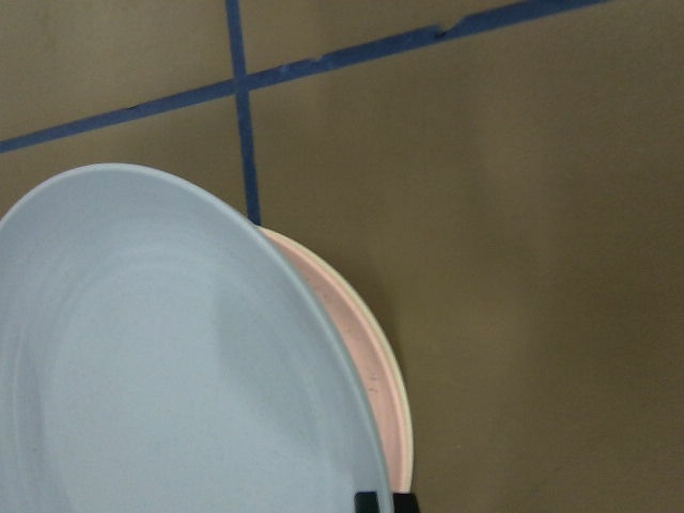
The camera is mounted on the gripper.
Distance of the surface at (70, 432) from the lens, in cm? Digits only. 21.7
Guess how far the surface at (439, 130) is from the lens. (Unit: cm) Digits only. 25.2
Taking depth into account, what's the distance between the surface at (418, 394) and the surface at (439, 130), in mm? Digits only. 138
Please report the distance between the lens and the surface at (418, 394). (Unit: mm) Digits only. 262
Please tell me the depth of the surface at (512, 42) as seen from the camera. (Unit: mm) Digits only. 235
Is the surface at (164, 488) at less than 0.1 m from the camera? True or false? False
